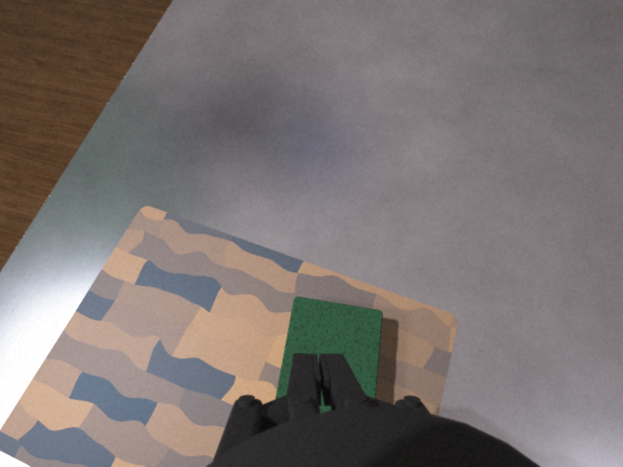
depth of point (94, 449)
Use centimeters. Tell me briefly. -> Approximately 26.0 cm.
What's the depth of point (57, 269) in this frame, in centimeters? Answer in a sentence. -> I'd say 31.4 cm.
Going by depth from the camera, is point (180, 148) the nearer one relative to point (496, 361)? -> no
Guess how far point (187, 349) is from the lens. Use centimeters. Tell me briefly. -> About 28.9 cm.
